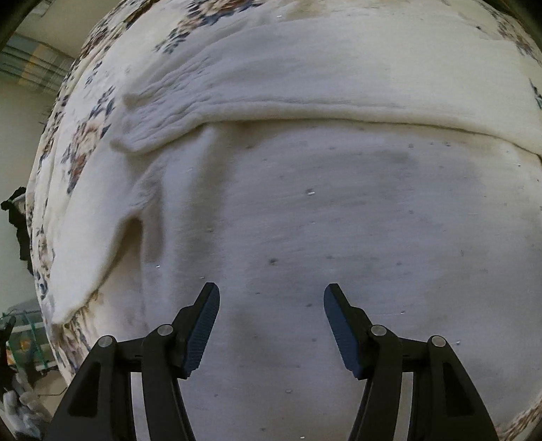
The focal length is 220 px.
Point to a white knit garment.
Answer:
[308,211]

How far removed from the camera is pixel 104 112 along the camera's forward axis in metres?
0.293

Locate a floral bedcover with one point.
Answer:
(79, 140)

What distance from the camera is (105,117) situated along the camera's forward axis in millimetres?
286

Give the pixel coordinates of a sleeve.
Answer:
[96,246]

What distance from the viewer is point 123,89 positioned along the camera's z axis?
284mm

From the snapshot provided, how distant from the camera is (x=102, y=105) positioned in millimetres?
300

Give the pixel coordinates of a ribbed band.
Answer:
[258,94]

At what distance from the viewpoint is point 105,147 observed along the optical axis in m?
0.267

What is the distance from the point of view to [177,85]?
0.238 meters

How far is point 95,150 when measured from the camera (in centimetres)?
27.7

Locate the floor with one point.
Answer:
(52, 391)
